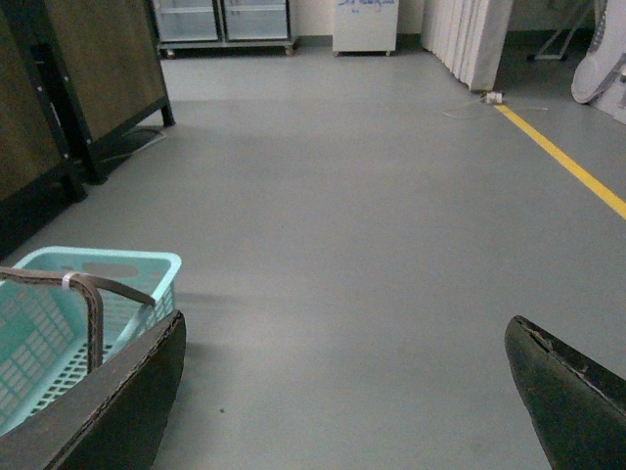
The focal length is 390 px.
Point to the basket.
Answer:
(137, 261)

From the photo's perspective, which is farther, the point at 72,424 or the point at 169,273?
the point at 169,273

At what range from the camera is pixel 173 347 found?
0.295ft

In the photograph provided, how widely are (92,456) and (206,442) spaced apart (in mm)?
623

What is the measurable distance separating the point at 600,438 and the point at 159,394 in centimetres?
8.7

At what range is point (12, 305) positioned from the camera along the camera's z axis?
606 mm

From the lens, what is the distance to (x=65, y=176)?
119.8 centimetres

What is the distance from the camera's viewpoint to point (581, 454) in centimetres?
7.5

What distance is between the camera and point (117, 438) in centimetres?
7.1

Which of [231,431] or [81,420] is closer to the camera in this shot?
[81,420]

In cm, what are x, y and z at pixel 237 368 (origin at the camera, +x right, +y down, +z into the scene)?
(-14.0, 23.7, 71.6)

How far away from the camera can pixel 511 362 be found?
0.10 metres

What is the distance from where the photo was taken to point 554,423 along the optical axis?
82mm

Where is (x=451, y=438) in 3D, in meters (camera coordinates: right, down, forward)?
(0.213, 0.306, 0.596)

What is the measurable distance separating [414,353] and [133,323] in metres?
0.48

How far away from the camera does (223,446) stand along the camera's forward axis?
598 mm

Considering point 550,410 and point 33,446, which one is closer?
point 33,446

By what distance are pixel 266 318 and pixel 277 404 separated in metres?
0.20
